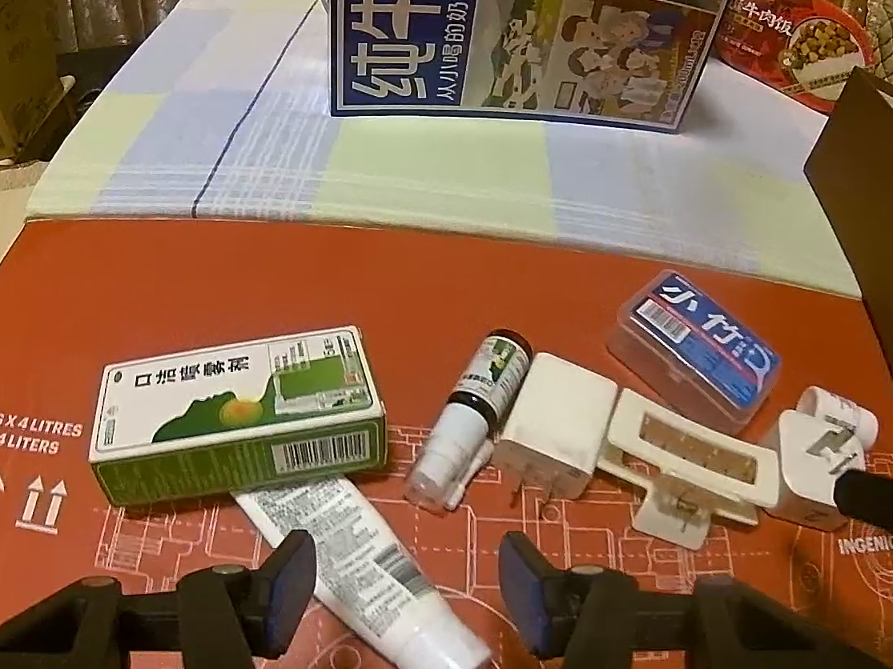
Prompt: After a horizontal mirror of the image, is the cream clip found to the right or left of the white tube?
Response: left

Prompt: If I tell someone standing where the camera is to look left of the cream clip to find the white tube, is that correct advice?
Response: yes

